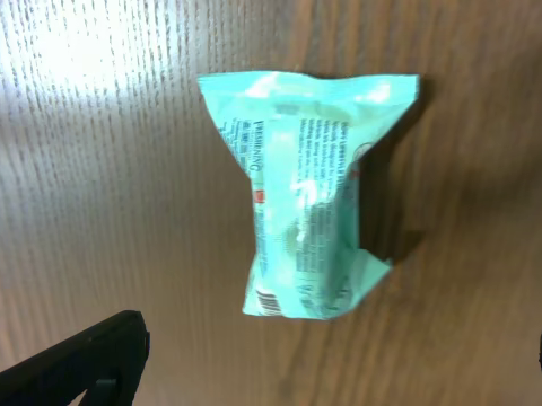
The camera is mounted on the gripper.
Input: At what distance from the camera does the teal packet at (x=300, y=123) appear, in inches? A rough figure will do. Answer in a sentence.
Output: Relative to the camera, the teal packet sits at a depth of 6 inches.
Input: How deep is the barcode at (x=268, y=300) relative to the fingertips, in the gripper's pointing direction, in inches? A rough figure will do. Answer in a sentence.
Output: Only counting the approach direction, the barcode at (x=268, y=300) is forward of the fingertip plane by 2 inches.
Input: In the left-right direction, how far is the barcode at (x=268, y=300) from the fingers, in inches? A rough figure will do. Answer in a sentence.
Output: With respect to the gripper tips, the lateral displacement of the barcode at (x=268, y=300) is 1 inch to the left.
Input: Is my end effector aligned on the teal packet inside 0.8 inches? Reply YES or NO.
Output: NO
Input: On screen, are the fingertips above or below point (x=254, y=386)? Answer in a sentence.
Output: The fingertips appear above point (x=254, y=386) in the photo.
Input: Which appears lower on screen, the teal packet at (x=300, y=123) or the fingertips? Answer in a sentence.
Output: In the image, the fingertips appear lower than the teal packet at (x=300, y=123).
